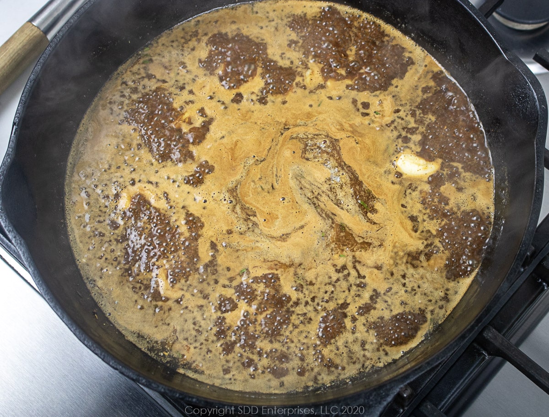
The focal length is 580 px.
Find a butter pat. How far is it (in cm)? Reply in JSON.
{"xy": [416, 165], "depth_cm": 36.0}
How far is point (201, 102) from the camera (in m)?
0.368
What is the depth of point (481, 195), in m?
0.363
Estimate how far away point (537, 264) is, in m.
0.314
